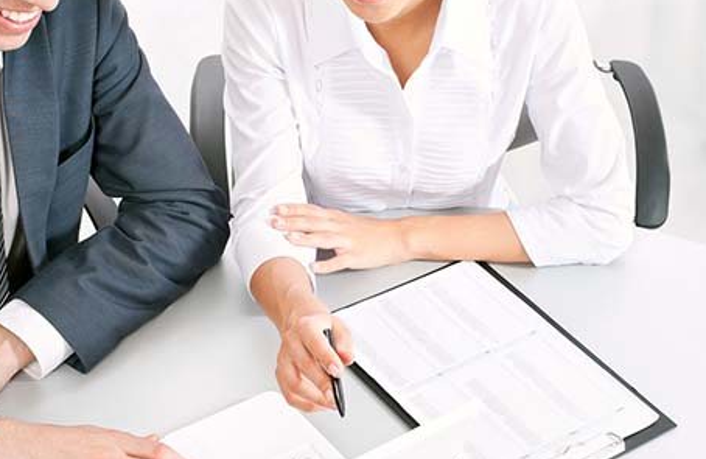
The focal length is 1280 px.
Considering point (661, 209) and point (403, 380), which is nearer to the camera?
point (403, 380)

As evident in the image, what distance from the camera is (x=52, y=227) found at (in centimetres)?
171

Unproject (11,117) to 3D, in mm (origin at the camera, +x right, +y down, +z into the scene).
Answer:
(-420, -138, 1561)

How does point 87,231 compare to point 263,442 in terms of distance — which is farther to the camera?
point 87,231

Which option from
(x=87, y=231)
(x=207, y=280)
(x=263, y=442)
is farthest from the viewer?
(x=87, y=231)

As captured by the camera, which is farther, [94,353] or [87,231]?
[87,231]

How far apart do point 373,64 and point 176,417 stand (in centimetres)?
60

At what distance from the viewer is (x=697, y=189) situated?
3303 mm

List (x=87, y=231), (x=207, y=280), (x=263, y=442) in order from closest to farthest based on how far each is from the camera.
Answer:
1. (x=263, y=442)
2. (x=207, y=280)
3. (x=87, y=231)

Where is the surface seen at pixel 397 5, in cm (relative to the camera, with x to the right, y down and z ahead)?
(6, -29, 165)

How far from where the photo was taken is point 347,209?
189 cm

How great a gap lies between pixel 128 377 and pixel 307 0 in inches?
23.4

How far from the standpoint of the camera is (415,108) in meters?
1.80

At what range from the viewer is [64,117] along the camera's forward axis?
5.44 ft

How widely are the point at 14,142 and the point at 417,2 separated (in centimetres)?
59

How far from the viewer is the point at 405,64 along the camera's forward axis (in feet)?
5.92

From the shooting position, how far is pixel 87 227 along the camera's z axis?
3.10 meters

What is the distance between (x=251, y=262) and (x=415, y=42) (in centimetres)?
41

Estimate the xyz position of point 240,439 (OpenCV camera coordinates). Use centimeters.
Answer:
(-12, 23, 138)

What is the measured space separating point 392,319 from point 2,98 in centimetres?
55

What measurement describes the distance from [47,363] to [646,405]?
685mm

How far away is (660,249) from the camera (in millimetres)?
1714

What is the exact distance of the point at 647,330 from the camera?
5.13 feet
